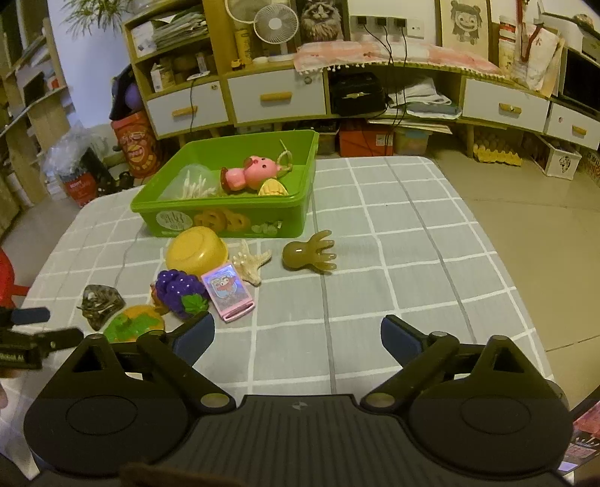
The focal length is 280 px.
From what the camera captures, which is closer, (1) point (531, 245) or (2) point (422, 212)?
(2) point (422, 212)

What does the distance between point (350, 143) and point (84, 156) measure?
1.242m

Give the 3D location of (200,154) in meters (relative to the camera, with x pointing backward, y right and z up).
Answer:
(-0.487, -0.189, 0.189)

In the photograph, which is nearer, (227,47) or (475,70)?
(475,70)

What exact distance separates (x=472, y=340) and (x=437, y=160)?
103.4cm

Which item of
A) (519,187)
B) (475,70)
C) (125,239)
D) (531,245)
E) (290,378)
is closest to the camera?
(290,378)

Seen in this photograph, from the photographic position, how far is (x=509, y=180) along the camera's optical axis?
0.911 metres

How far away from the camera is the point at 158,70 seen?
0.871 metres

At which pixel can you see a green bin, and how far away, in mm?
(225, 219), 338 mm

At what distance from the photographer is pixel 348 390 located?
0.210 metres

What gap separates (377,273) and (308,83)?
88.2cm

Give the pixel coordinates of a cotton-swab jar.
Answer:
(195, 182)

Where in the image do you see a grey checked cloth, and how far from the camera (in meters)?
(394, 262), 0.301 meters

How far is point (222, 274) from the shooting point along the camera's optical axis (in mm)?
283

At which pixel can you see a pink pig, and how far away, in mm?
(249,174), 403 mm

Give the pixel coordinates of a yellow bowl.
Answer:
(197, 253)

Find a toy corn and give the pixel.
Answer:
(274,187)

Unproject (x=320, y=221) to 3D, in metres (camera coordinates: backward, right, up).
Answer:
(-0.363, 0.027, 0.042)

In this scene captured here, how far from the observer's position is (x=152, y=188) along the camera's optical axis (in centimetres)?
38.2

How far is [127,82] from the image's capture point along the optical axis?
905 mm

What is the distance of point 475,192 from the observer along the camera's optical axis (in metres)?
0.873

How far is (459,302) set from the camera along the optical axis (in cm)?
25.3

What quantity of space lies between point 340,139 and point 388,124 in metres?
0.208
